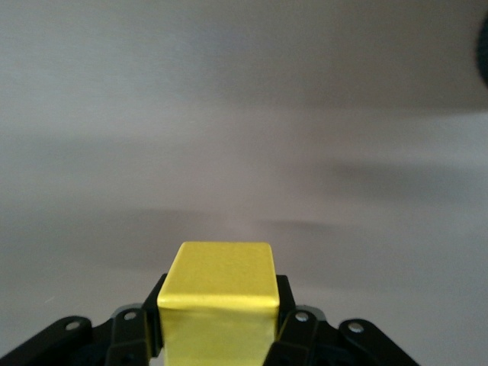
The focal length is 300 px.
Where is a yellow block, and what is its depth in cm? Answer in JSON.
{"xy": [219, 297], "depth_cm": 11.7}
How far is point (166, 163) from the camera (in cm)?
26.1
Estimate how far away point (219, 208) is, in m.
0.267
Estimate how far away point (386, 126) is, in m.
0.244
